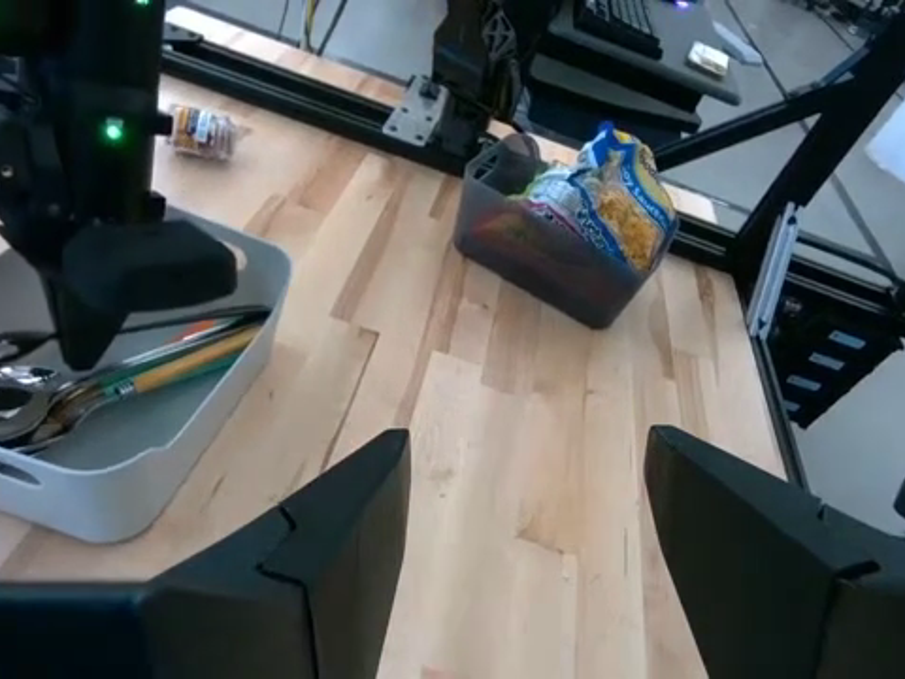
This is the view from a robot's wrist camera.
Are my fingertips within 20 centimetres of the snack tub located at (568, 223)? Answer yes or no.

no

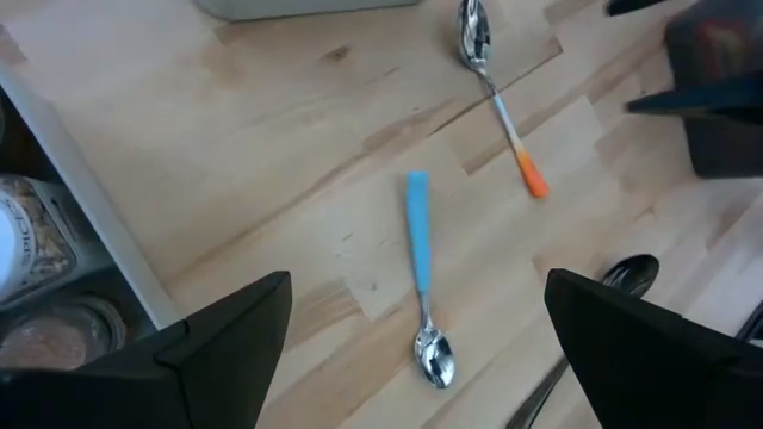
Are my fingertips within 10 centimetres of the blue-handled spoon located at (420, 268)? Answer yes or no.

no

